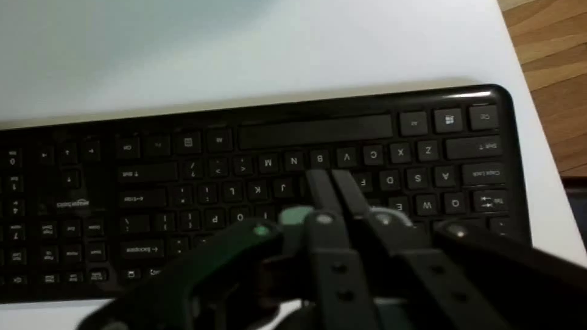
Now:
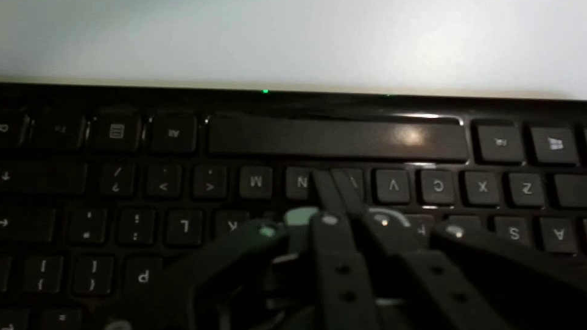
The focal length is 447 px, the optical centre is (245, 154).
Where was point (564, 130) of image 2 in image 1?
[456, 109]
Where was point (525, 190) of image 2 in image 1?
[427, 152]
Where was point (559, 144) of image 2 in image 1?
[451, 120]
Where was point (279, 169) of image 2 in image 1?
[280, 153]
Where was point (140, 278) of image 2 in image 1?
[213, 220]
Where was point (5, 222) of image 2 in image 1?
[141, 198]
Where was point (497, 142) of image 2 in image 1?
[412, 123]
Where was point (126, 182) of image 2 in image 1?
[198, 171]
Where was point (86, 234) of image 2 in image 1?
[182, 200]
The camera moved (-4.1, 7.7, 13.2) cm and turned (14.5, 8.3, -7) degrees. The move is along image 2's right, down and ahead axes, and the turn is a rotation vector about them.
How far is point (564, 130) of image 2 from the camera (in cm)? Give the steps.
Match in image 1: (456, 109)
Lens distortion: small
Without the rotation = (456, 109) rotated by (-14.5, -8.3, 7) degrees = (380, 243)
Shift in x = 380 − 564 = -184 px
Pixels from centre = 380 − 245 = 135 px
Depth = (focal length × move right − pixels from centre × move ahead) ÷ shift = (447 × (-4.1) − 135 × 13.2) ÷ (-184) = (-1832.7 − 1782) ÷ (-184) = -3614.7 ÷ (-184) = 19.6 cm
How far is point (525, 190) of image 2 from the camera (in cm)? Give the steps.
Match in image 1: (427, 152)
Lens distortion: small
Without the rotation = (427, 152) rotated by (-14.5, -8.3, 7) degrees = (352, 283)
Shift in x = 352 − 525 = -173 px
Pixels from centre = 352 − 245 = 107 px
Depth = (focal length × move right − pixels from centre × move ahead) ÷ shift = (447 × (-4.1) − 107 × 13.2) ÷ (-173) = (-1832.7 − 1412.4) ÷ (-173) = -3245.1 ÷ (-173) = 18.8 cm
